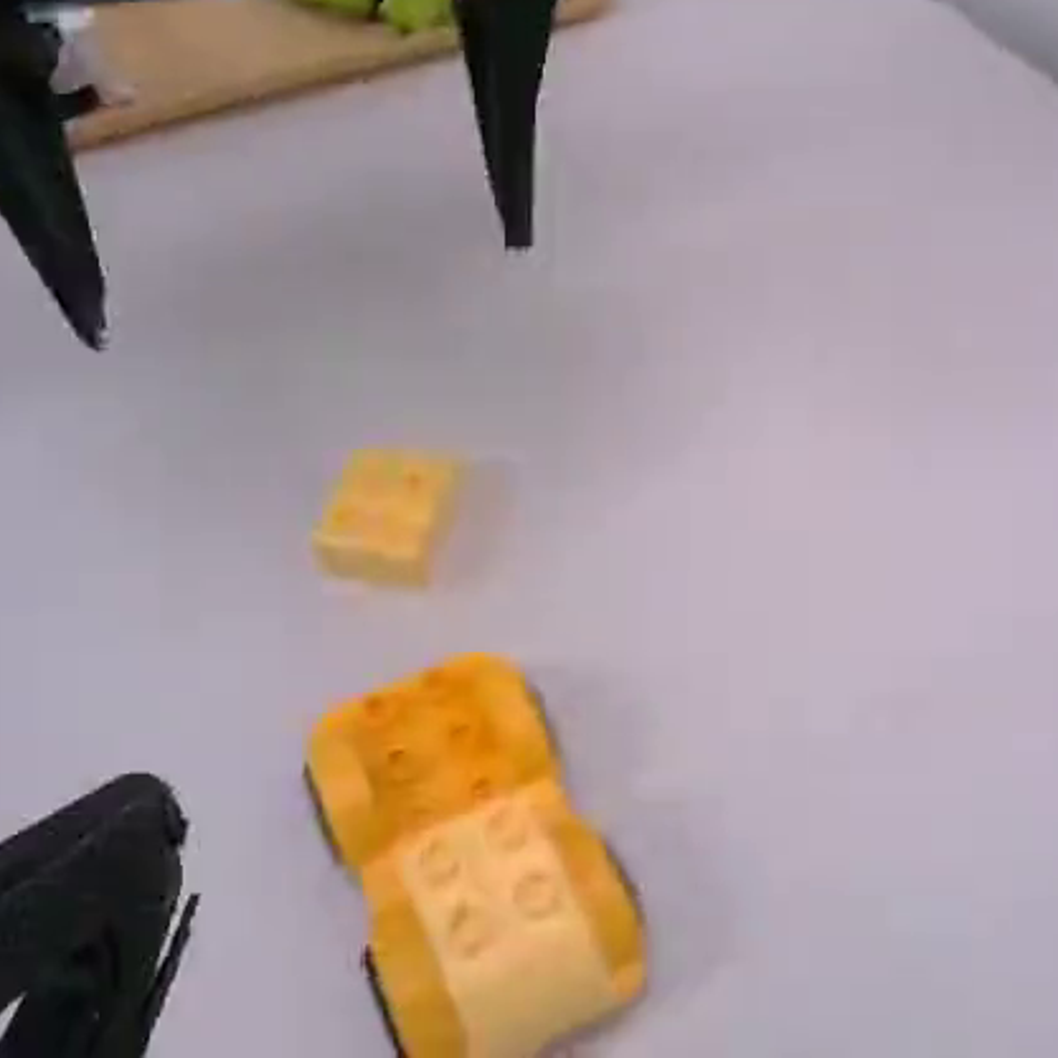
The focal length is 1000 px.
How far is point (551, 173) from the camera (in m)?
0.44
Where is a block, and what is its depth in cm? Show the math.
Position in the image: (389, 506)
Endpoints: (370, 579), (398, 453)
Size in pixels = sqrt((398 - 370)^2 + (579 - 453)^2) = 129 px
Actual size ≈ 4.1 cm
Depth = focal length * actual size / size in pixels = 1000 * 4.1 / 129 = 31.8 cm
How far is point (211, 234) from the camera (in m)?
0.40
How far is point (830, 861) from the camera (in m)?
0.26
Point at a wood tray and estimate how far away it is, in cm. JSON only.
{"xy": [227, 49], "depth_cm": 47.8}
